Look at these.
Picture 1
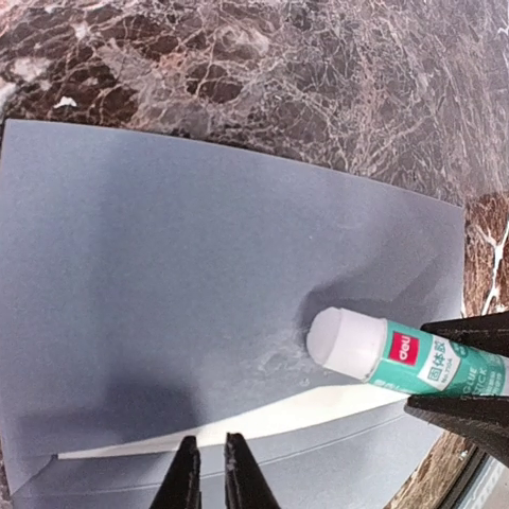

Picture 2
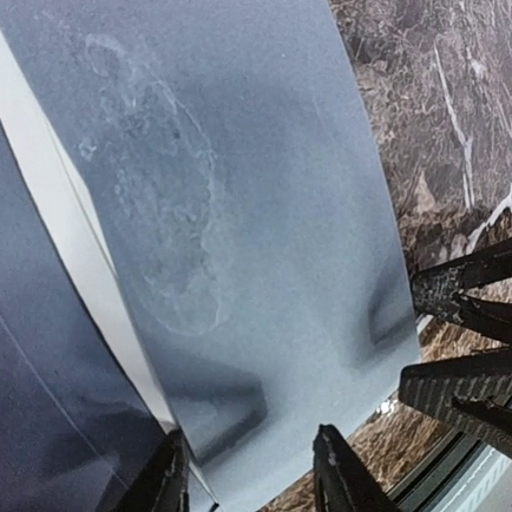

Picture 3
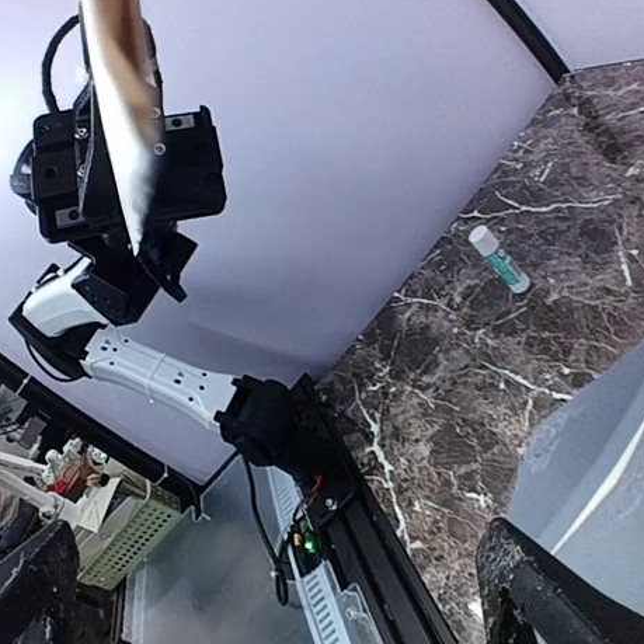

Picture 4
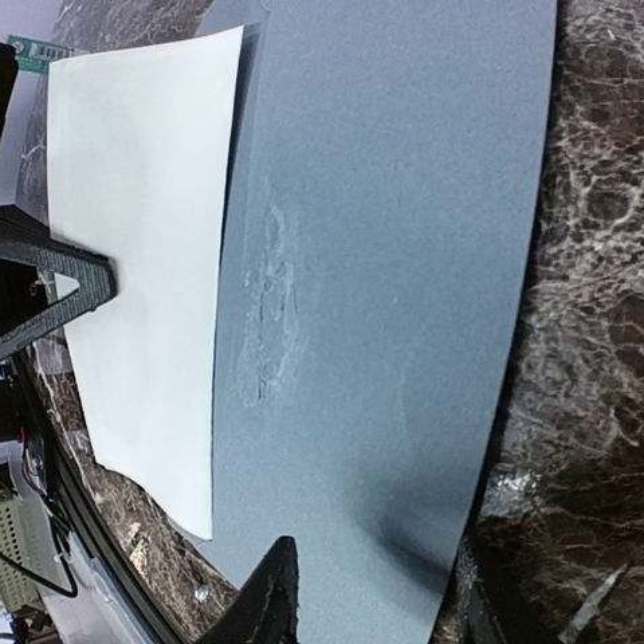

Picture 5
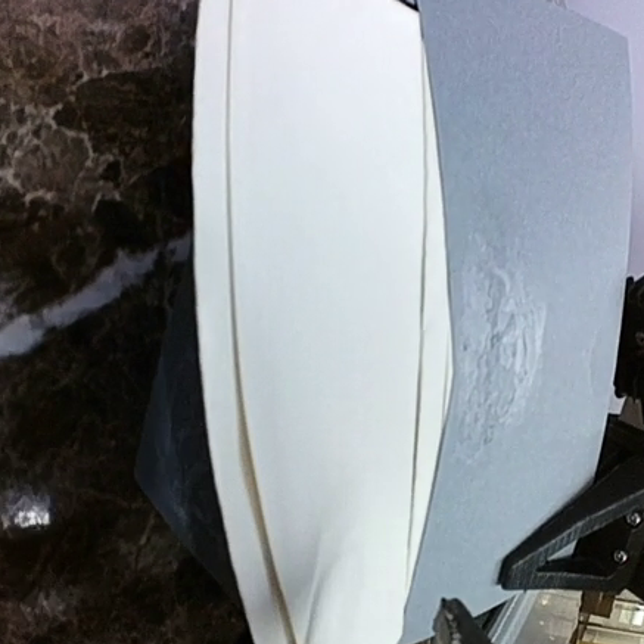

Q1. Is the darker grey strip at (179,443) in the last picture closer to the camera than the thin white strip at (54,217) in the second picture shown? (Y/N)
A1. N

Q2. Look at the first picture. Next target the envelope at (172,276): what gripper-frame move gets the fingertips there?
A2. left: 12 millimetres / up: 39 millimetres / forward: 31 millimetres

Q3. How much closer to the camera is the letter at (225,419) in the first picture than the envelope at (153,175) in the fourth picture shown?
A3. 38 millimetres

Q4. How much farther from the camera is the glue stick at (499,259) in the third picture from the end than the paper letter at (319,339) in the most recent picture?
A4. 351 millimetres

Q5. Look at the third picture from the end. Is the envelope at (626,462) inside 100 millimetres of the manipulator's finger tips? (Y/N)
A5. N

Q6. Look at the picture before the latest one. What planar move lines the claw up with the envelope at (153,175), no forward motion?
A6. left: 82 millimetres / up: 72 millimetres

